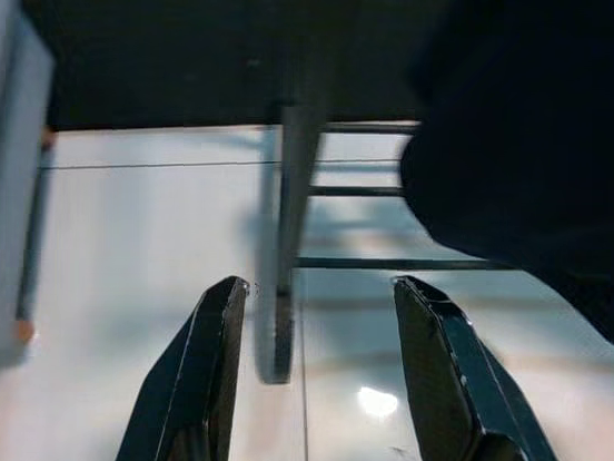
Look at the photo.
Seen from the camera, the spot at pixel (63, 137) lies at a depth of 83.1 cm.
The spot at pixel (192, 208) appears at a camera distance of 77.7 cm.
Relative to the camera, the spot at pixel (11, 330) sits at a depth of 57.3 cm.
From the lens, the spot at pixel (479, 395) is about 7.2 cm away.
